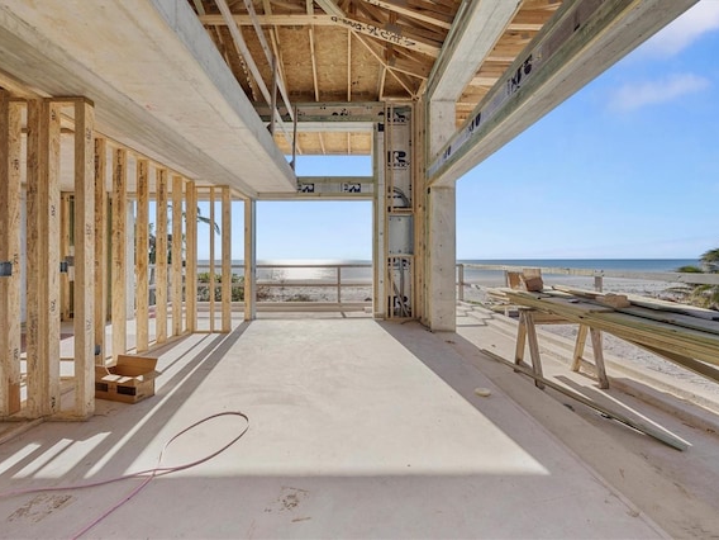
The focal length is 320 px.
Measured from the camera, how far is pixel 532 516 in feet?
4.71

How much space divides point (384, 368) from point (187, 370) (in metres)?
2.10

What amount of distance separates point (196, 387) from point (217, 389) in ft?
0.77

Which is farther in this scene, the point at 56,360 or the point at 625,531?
the point at 56,360

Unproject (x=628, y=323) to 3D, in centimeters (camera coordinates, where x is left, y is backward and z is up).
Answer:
(-195, -231, -39)

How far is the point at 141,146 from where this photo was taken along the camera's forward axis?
3.64 metres

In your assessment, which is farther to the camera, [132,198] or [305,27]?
[132,198]

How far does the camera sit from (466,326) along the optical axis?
5.90 metres

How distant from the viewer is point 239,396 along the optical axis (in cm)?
274

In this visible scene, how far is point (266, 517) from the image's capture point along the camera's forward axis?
4.73 feet

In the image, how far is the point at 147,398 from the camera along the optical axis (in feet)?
8.94

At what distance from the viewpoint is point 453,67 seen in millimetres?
4320

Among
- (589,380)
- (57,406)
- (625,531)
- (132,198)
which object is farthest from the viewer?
(132,198)

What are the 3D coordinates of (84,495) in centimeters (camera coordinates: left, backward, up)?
(137, -159, -112)

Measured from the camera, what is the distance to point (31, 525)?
141cm

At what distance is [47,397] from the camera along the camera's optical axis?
2.34 meters

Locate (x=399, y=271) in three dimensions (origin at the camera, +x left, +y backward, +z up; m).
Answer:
(-0.77, -6.19, -0.04)

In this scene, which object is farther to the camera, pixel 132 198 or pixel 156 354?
pixel 132 198

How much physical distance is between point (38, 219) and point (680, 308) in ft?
16.4

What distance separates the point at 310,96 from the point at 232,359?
523 cm

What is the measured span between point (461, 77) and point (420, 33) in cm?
83

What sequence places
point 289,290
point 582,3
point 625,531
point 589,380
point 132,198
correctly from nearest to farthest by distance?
point 625,531 → point 582,3 → point 589,380 → point 132,198 → point 289,290

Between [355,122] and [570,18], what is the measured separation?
4.69 meters
